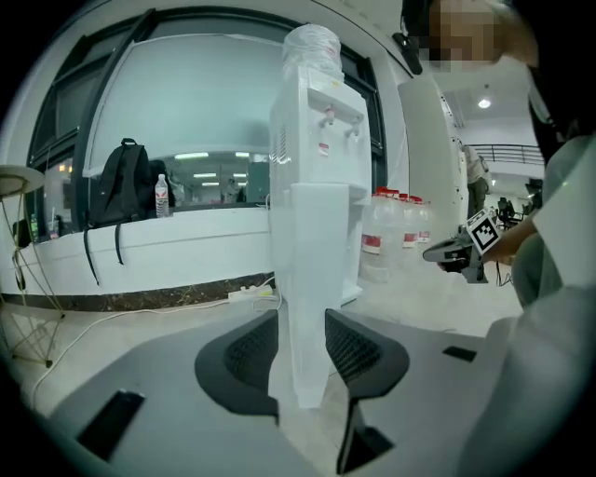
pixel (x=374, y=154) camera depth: 50.4 inches
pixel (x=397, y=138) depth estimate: 43.7 inches
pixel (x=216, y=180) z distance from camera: 31.4 inches
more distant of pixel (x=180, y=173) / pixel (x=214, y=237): Pixel (x=180, y=173)
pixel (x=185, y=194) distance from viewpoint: 28.7 inches
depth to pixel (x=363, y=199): 17.7 inches
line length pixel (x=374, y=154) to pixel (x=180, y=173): 68.8 inches
